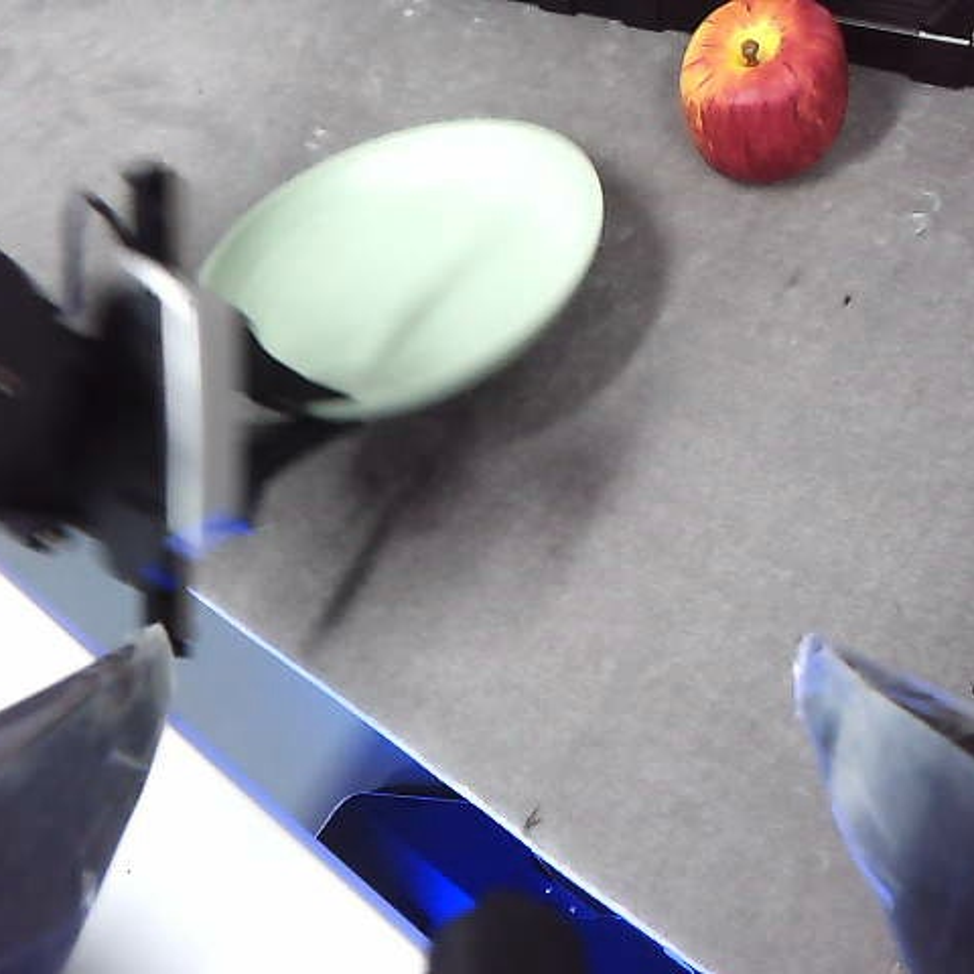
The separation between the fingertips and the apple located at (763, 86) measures 31.7cm.
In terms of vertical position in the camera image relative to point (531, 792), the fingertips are further up.
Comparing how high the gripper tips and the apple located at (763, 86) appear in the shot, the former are lower.
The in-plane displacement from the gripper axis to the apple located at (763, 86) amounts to 11.0cm to the right and 8.8cm up.
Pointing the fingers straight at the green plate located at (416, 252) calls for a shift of 3.6cm to the left and 1.5cm up.
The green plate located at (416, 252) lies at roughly 46.1cm from the camera.
